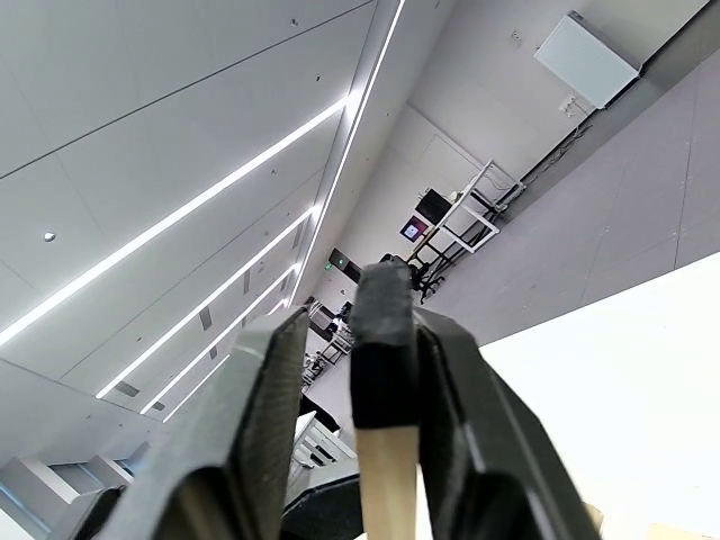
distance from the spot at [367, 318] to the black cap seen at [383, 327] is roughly 0.5 cm
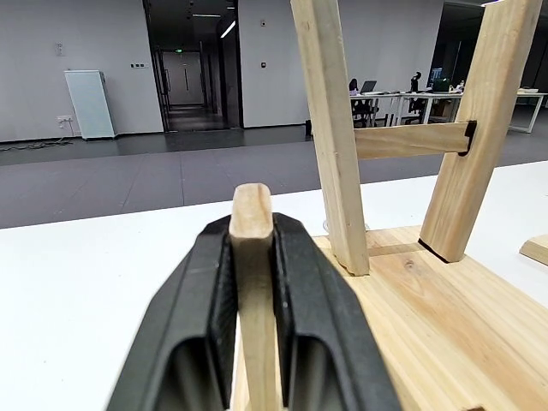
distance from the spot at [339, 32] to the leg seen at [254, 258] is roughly 15.4 cm
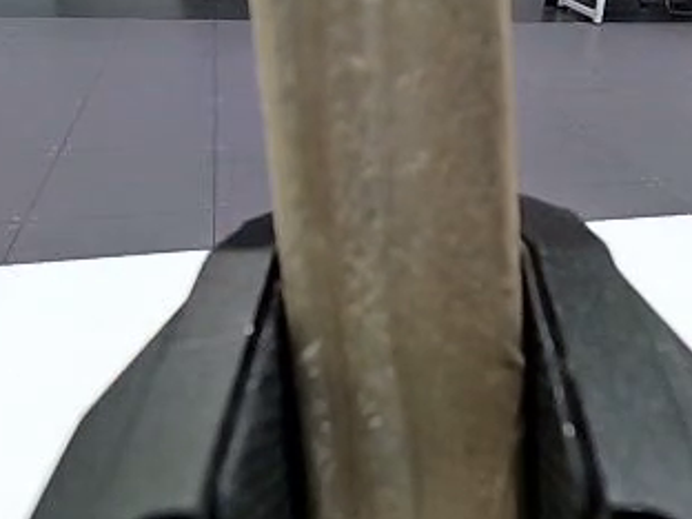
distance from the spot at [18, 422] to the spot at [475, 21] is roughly 33.6 cm
